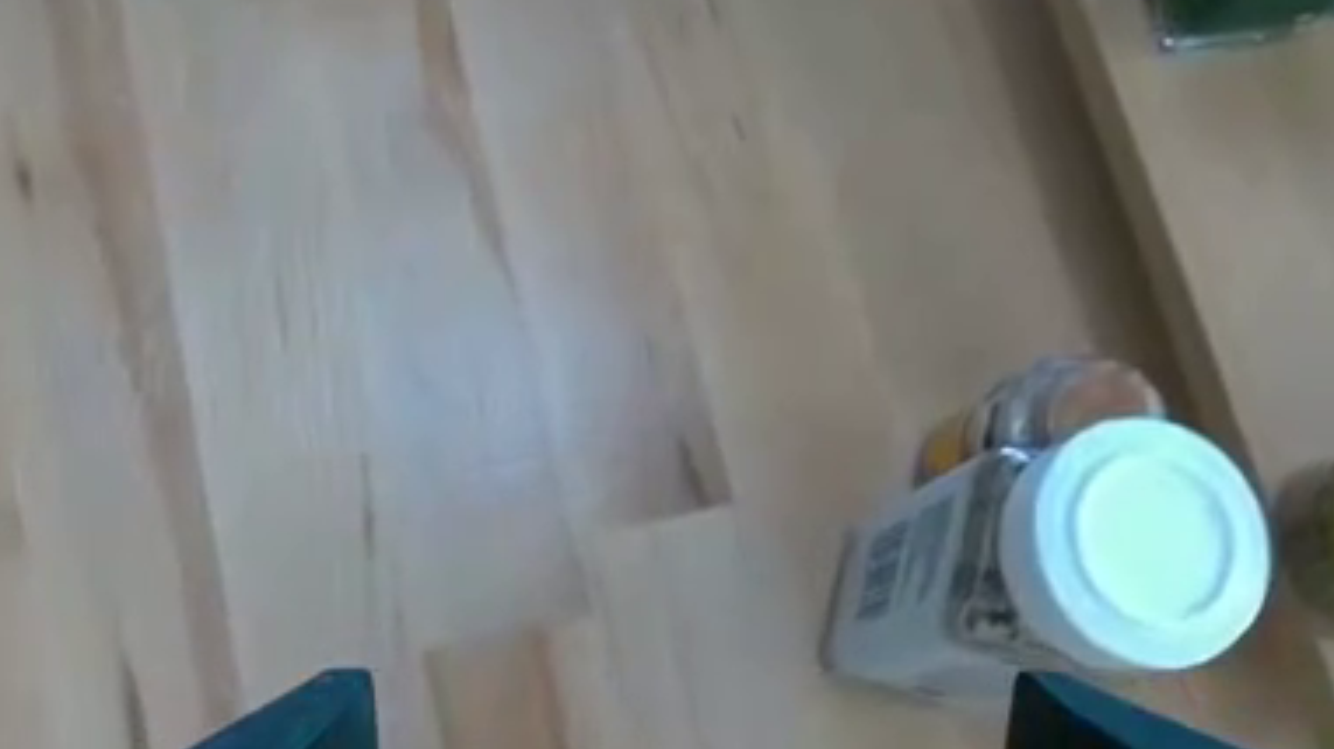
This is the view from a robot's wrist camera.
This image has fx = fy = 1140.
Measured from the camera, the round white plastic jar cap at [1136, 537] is 19 centimetres away.
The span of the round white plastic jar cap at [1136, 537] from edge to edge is 5 centimetres.
